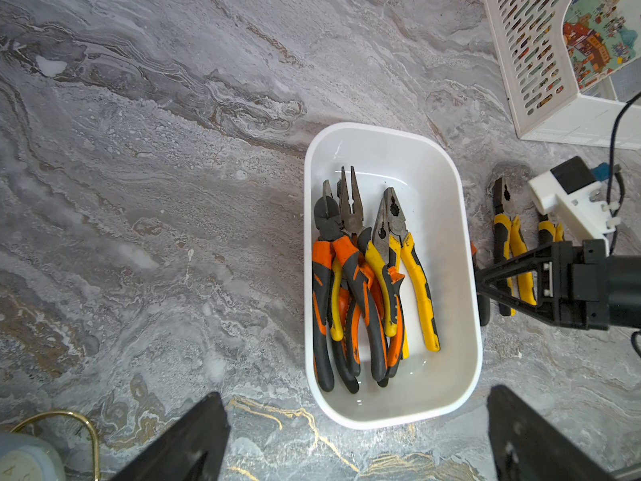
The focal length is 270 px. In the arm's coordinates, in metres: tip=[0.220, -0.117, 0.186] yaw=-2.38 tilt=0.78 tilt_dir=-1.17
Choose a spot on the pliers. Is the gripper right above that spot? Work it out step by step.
Pliers: pixel (400, 241)
Where the gripper would land: (307, 358)
Error right in the image ≈ 0.102 m
Error up in the image ≈ 0.101 m
Image right, in the arm's axes = (cos(yaw), sin(yaw)) = (cos(-2.38), sin(-2.38)) = (-0.724, -0.690)
Image up, in the arm's axes = (-sin(yaw), cos(yaw)) = (0.690, -0.724)
Move = error right · image right + error up · image up = 0.102 · (-0.724, -0.690) + 0.101 · (0.690, -0.724) = (-0.004, -0.144) m
Target = tip + move = (0.220, -0.117) + (-0.004, -0.144) = (0.216, -0.261) m
Distance to move = √((-0.004)² + (-0.144)²) = 0.144 m
Lined up (within 0.02 m)? 0.144 ≥ 0.02, so no
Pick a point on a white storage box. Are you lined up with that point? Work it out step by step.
White storage box: pixel (397, 159)
Where the gripper would land: (307, 358)
Error right in the image ≈ 0.095 m
Error up in the image ≈ 0.185 m
Image right, in the arm's axes = (cos(yaw), sin(yaw)) = (cos(-2.38), sin(-2.38)) = (-0.724, -0.690)
Image up, in the arm's axes = (-sin(yaw), cos(yaw)) = (0.690, -0.724)
Move = error right · image right + error up · image up = 0.095 · (-0.724, -0.690) + 0.185 · (0.690, -0.724) = (0.059, -0.199) m
Target = tip + move = (0.220, -0.117) + (0.059, -0.199) = (0.279, -0.316) m
Distance to move = √(0.059² + (-0.199)²) = 0.208 m
Lined up (within 0.02 m)? 0.208 ≥ 0.02, so no
